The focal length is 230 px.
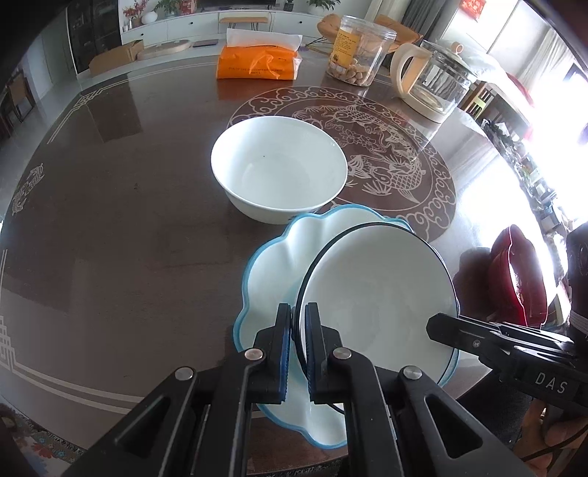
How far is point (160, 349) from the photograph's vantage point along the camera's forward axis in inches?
5.81

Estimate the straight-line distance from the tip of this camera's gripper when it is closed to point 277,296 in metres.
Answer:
0.016

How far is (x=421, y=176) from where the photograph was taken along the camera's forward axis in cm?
29.1

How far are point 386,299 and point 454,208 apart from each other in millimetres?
248

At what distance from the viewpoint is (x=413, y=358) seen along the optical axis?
127mm

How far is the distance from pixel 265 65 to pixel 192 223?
321 millimetres

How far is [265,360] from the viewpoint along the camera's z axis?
0.248 ft

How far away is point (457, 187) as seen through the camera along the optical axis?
1.017 ft

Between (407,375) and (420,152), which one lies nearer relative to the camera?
(407,375)

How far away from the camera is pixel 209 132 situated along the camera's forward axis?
244 mm

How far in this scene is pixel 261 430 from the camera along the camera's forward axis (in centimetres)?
13.9

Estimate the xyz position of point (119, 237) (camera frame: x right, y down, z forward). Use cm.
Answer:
(-17.6, -1.5, 17.3)

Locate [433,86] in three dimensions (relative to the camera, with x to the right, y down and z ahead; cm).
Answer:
(30.1, -36.9, 33.1)

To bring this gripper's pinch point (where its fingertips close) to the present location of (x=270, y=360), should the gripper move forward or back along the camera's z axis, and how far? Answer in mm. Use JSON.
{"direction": "back", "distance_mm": 53}

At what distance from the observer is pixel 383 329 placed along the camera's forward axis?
14.1cm

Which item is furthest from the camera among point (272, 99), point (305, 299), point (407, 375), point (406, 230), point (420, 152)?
point (420, 152)

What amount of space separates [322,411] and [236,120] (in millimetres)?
327

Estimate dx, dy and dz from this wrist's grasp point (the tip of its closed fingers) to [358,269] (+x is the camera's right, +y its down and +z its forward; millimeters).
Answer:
(38, -24, 7)

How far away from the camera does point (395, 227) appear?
0.130m

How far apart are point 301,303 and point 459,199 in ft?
1.130

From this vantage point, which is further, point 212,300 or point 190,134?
point 190,134

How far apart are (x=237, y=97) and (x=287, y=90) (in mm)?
89

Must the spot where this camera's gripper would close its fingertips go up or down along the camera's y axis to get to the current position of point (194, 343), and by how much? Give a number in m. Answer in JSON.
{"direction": "down", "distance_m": 0.038}

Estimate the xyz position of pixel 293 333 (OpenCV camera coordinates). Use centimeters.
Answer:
(-0.2, 3.9, 10.3)

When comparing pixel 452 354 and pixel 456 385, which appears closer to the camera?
pixel 452 354

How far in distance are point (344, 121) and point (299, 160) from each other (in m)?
0.167

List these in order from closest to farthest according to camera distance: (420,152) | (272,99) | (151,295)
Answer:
1. (151,295)
2. (272,99)
3. (420,152)
